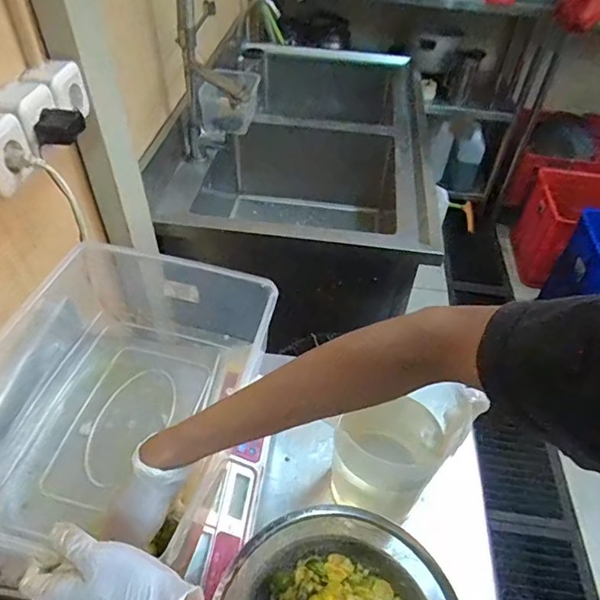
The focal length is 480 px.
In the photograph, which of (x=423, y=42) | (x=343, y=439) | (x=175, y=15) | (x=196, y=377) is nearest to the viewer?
(x=343, y=439)

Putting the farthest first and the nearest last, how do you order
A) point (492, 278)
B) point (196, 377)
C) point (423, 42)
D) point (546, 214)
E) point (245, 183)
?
point (492, 278)
point (546, 214)
point (423, 42)
point (245, 183)
point (196, 377)

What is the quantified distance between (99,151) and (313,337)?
2.149ft

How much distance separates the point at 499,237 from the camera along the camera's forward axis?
230.8cm

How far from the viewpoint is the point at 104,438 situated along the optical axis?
1.969 ft

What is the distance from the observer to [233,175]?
160.4cm

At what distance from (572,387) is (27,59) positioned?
2.489 feet

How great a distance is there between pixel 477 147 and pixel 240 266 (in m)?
1.599

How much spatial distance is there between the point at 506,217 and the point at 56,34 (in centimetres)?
231.6

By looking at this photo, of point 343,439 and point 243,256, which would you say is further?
point 243,256

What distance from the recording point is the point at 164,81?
44.97 inches

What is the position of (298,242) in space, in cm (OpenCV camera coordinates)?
(-0.3, -12.9, 107.5)

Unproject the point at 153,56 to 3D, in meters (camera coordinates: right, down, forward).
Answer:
(-0.333, -0.551, 1.092)

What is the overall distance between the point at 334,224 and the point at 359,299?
1.668 ft

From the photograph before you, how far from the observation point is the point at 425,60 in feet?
7.032

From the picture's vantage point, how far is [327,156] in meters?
1.536

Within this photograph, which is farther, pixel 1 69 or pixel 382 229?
pixel 382 229

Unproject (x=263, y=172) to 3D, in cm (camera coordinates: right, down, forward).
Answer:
(-12.1, -42.8, 161.3)

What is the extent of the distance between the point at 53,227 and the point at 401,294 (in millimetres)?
768

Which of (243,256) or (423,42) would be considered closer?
(243,256)

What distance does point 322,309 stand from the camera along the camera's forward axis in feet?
4.067

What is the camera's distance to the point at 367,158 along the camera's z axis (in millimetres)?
1489

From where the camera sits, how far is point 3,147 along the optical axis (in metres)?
0.568
